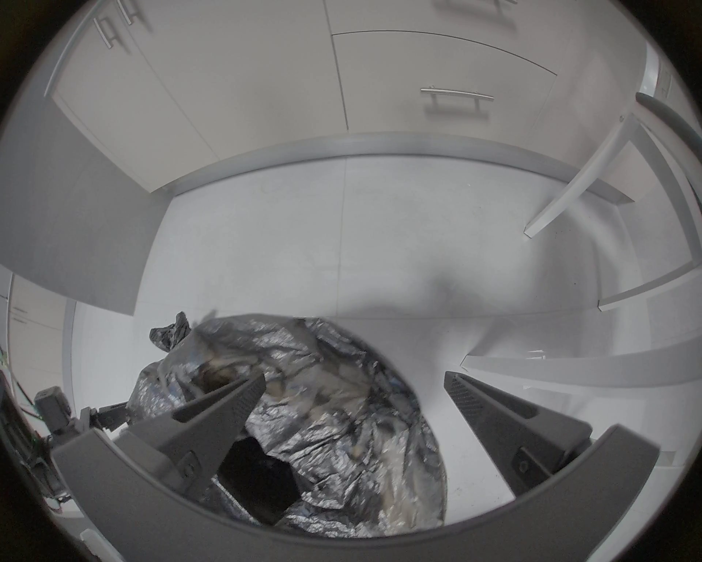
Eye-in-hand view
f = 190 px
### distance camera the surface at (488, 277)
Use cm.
About 34 centimetres.

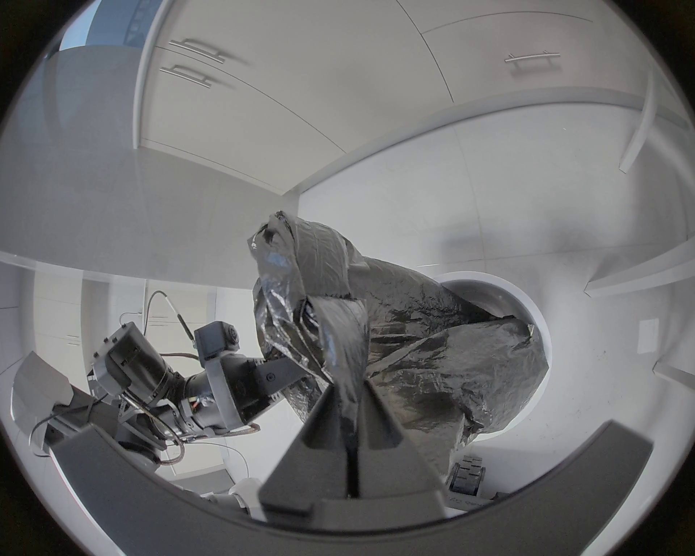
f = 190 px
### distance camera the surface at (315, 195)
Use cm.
About 84 centimetres.

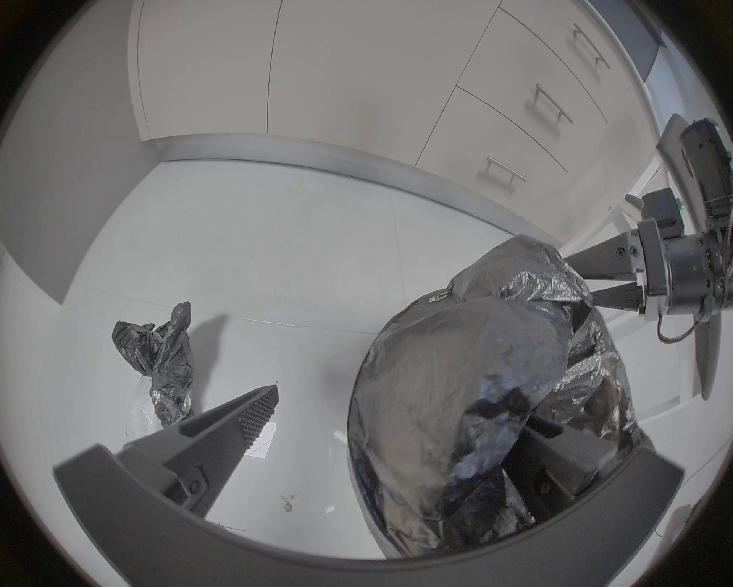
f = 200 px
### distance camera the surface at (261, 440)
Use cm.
About 20 centimetres.

